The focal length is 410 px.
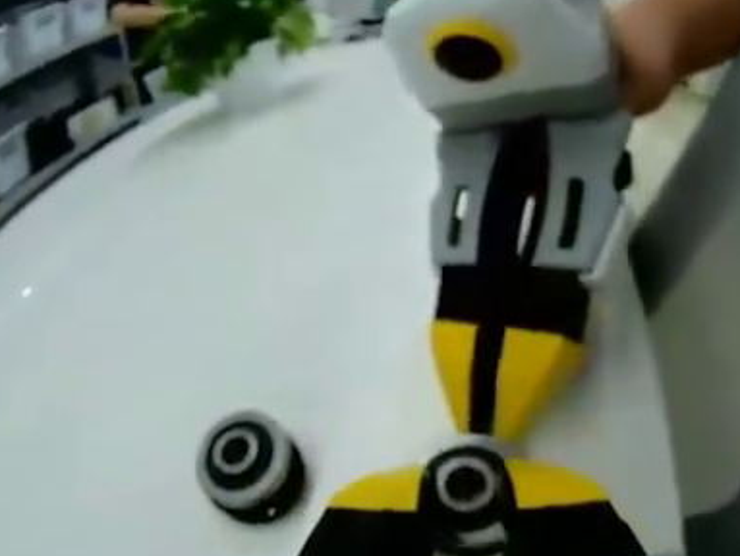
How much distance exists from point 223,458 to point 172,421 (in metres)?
0.06

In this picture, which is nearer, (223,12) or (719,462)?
(719,462)

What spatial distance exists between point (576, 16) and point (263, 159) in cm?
41.5

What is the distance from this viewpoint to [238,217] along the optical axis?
1.139 ft

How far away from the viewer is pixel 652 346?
6.16 inches

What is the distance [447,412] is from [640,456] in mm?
80

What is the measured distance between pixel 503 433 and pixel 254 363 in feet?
0.43

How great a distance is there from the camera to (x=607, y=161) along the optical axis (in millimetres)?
118

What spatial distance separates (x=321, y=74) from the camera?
928 mm

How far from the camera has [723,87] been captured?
146 mm

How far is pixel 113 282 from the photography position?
1.024 feet

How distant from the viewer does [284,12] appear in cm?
64.2

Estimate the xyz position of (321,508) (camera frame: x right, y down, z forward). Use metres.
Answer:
(-0.022, 0.086, 0.138)

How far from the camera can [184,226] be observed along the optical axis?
1.184 ft

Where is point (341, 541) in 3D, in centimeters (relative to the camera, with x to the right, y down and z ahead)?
(-0.9, 5.3, 7.1)

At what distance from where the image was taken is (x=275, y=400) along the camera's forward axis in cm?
18.4

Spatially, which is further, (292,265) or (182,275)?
(182,275)

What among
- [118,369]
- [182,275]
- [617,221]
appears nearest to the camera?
[617,221]

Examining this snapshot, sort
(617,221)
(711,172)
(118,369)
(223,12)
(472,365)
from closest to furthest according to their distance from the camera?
1. (617,221)
2. (472,365)
3. (711,172)
4. (118,369)
5. (223,12)

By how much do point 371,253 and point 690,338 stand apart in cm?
19.6

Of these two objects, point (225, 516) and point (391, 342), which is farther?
point (391, 342)

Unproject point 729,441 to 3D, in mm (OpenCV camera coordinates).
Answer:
(152, 75, 118)

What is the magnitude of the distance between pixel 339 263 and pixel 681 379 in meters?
0.21
